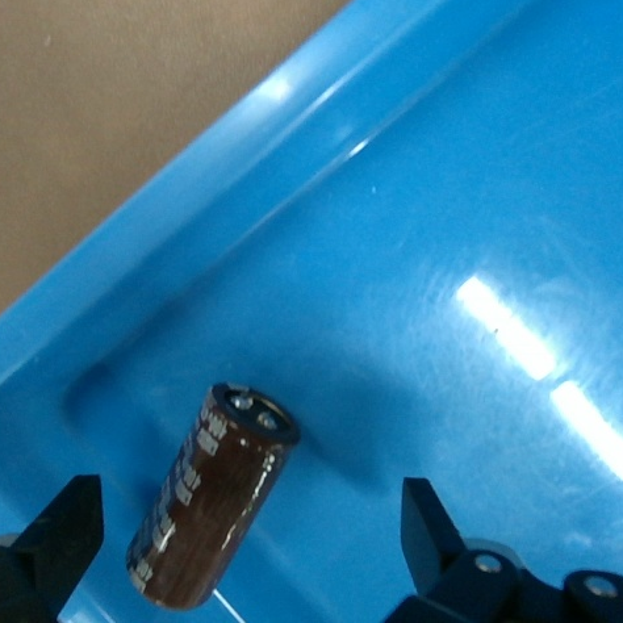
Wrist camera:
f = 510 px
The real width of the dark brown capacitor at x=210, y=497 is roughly 2.7 centimetres.
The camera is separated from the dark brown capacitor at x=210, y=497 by 13.7 centimetres.
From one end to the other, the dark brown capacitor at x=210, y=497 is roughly 6.6 centimetres.
